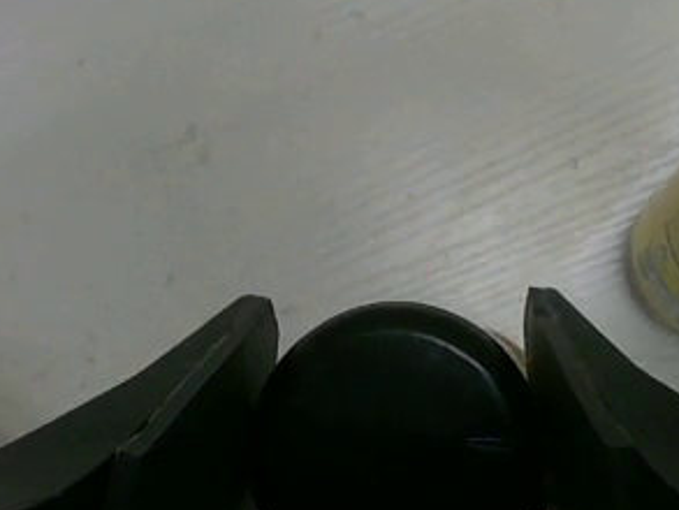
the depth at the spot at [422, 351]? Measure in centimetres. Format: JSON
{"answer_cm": 12.5}
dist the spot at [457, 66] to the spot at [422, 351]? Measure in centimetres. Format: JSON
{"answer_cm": 14.2}
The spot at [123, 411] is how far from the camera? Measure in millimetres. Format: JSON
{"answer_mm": 99}
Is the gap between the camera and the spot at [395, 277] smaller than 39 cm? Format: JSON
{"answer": true}
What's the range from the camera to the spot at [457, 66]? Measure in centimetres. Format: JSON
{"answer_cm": 24.9}
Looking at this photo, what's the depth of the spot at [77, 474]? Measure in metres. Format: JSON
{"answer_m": 0.082}
